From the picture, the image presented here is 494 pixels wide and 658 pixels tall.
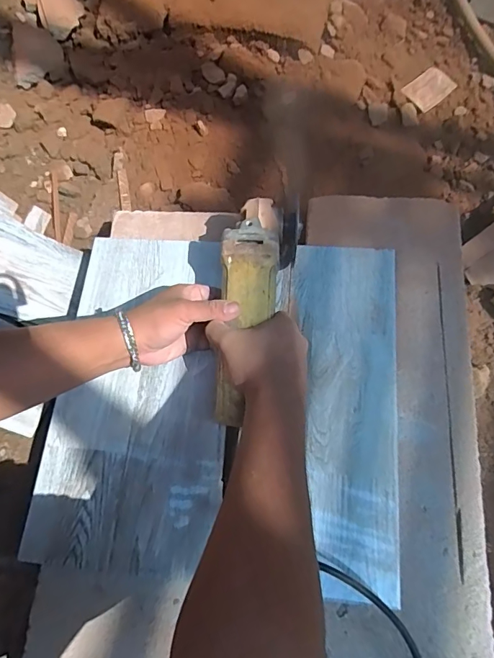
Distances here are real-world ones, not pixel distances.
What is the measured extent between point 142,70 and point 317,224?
46.0 cm

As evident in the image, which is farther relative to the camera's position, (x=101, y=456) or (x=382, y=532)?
(x=101, y=456)

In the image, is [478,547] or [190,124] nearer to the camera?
[478,547]

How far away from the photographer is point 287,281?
0.550 m

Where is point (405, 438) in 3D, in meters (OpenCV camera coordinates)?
(0.177, 0.123, 0.485)

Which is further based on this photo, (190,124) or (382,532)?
(190,124)

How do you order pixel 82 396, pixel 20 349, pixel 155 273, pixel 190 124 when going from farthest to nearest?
pixel 190 124 > pixel 155 273 > pixel 82 396 > pixel 20 349

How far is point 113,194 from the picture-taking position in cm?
71.2

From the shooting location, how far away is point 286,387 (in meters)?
0.366

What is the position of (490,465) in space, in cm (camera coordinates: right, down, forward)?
(30.5, 17.1, 54.4)

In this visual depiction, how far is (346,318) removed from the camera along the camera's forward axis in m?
0.528

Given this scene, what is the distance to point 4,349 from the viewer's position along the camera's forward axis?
397mm

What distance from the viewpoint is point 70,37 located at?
0.829 m

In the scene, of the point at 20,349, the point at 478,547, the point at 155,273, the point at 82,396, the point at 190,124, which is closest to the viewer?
the point at 20,349

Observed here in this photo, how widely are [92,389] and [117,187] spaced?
361 millimetres

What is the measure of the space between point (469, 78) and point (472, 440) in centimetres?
63.9

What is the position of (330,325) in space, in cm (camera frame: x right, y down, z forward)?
(10.1, -0.5, 52.7)

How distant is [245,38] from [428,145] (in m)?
0.366

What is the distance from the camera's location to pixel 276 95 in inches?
28.77

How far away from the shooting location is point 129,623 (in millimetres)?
443

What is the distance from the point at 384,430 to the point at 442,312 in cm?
16.6

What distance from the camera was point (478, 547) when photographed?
1.463ft

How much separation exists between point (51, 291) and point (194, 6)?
0.575 metres
